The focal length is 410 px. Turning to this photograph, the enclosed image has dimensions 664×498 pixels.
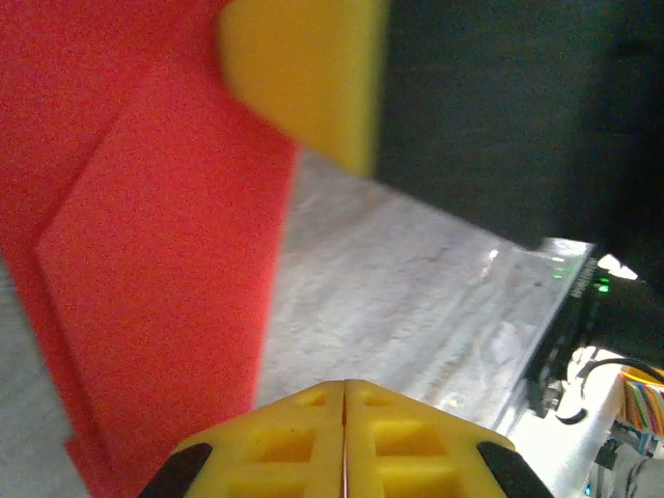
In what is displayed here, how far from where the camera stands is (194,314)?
3.63 inches

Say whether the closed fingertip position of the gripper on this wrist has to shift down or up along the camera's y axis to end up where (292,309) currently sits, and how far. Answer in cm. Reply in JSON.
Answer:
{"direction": "up", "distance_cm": 1.8}

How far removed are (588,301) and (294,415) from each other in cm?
31.9

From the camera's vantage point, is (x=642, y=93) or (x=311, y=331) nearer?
(x=642, y=93)

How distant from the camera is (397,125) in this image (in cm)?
6.1

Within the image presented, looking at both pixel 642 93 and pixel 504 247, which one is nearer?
pixel 642 93

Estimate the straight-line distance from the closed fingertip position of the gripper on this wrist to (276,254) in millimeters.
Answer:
40

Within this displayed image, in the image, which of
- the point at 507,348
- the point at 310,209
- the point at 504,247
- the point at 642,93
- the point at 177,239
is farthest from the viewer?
the point at 507,348

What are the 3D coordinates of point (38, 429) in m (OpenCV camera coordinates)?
(-0.056, 0.033, 0.075)

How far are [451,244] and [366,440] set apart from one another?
0.383 ft

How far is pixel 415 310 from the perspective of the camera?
160mm

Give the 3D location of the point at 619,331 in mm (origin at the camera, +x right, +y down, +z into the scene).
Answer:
(212, 61, 301)

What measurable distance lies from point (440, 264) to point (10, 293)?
137 mm

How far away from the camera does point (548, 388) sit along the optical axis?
30.3cm

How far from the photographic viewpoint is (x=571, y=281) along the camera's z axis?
31.2 centimetres

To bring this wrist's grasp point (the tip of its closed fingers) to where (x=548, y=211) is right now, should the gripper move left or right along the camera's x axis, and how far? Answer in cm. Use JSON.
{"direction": "right", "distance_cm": 3.3}

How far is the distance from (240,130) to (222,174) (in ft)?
0.04

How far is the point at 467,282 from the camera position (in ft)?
0.61

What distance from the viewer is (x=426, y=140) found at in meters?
0.06

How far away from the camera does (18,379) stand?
71 mm

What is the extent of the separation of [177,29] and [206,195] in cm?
3.2

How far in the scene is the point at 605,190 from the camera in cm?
6.9

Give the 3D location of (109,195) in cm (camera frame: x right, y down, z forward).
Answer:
(-4.2, -1.0, 7.4)

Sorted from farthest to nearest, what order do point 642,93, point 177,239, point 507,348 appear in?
point 507,348, point 177,239, point 642,93

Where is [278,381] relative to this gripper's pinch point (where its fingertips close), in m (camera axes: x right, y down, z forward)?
(-0.018, 0.003, 0.023)

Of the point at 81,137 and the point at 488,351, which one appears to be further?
the point at 488,351

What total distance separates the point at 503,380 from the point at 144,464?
223mm
